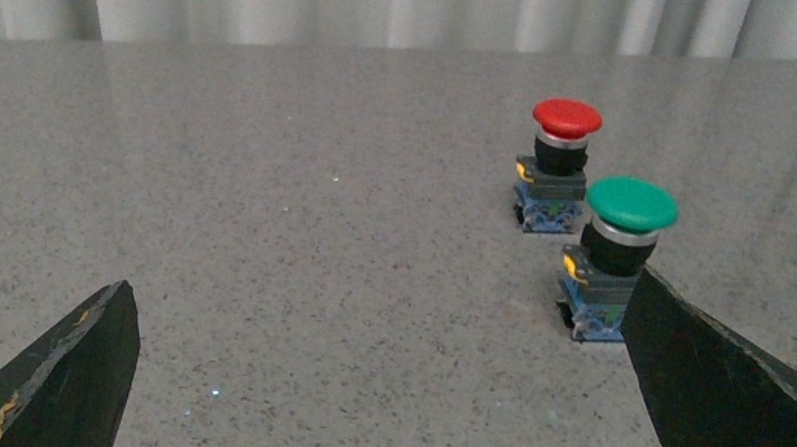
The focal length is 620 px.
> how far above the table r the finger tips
15.3 cm.
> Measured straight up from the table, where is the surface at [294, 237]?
0.0 cm.
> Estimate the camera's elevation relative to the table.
21.8 cm.
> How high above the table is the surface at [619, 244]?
5.8 cm.
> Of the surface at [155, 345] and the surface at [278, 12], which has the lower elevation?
The surface at [155, 345].
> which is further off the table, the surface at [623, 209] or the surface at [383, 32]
The surface at [623, 209].
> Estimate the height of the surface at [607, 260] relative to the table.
4.7 cm.
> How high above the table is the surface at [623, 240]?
6.0 cm.
